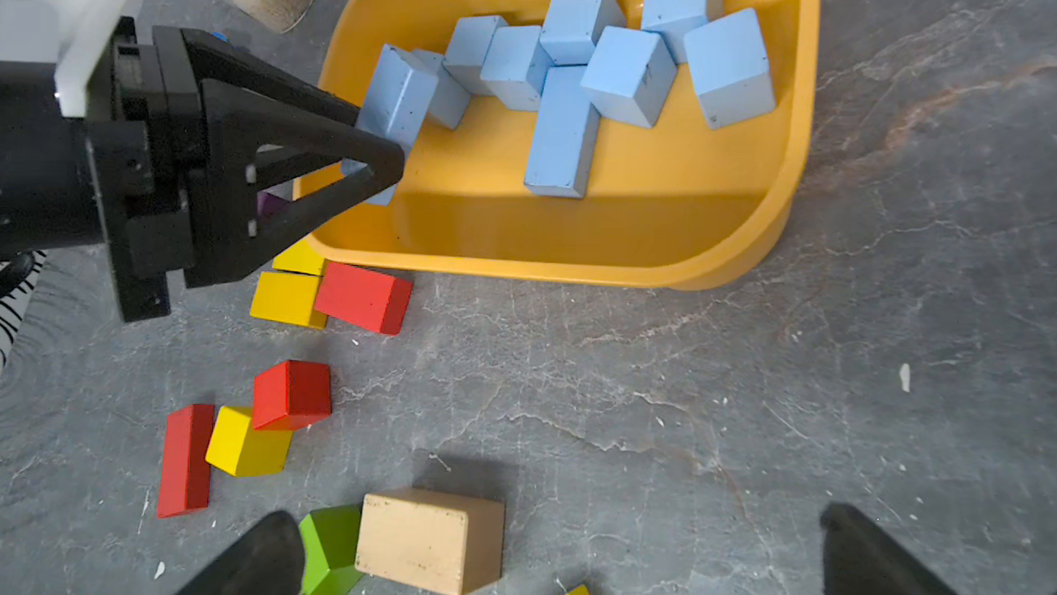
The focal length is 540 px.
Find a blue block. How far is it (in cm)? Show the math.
Location: (685, 2)
Endpoints: (641, 23), (722, 0)
Size in pixels = √((722 - 641)² + (23 - 0)²) = 84 px
Physical size ≈ 3.6 cm
Depth = focal length · physical size / size in pixels = 540 · 3.6 / 84 = 23.1 cm
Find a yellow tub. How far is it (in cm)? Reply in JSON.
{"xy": [680, 216], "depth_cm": 23.9}
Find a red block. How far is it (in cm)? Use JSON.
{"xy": [190, 425], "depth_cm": 34.6}
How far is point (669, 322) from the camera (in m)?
0.232
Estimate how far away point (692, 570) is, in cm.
20.2
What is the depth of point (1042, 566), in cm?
15.9
